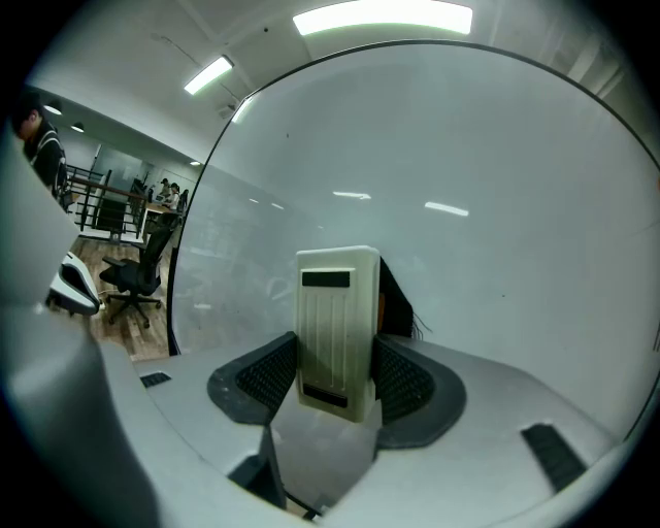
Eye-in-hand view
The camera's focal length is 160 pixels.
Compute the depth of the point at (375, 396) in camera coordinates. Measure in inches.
Around 3.3 in.
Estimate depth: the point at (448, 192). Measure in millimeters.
91 mm or so.
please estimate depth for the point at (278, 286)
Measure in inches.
It's roughly 6.0 in from the lens.
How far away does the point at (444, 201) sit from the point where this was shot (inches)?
The depth is 3.6 in.
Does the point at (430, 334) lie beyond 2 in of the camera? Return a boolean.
True
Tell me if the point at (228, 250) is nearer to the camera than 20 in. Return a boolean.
True
